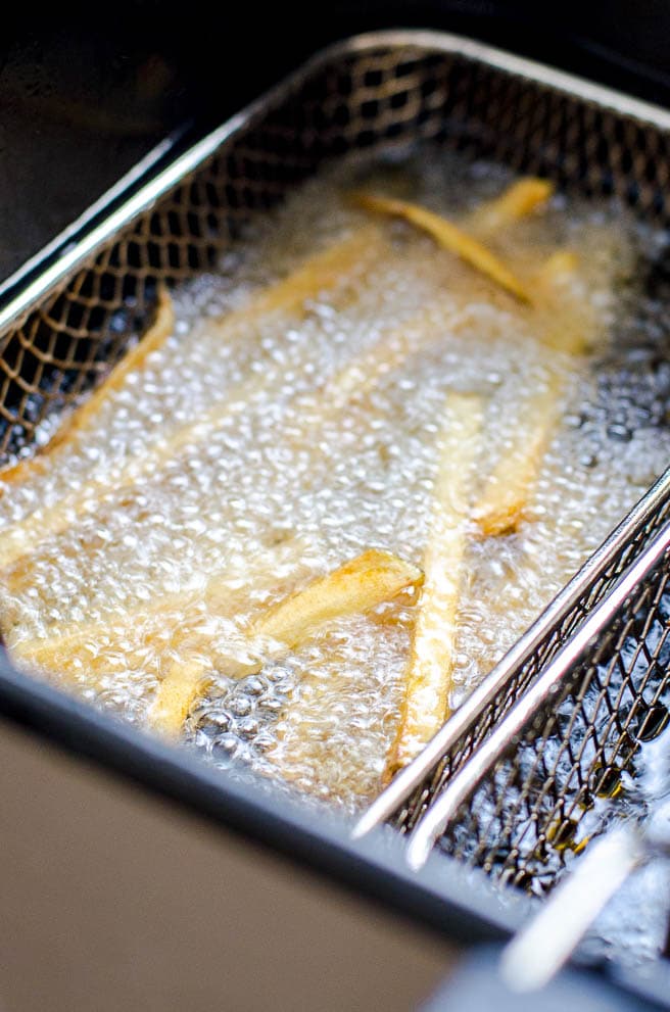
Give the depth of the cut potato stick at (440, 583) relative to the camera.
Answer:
0.353 m
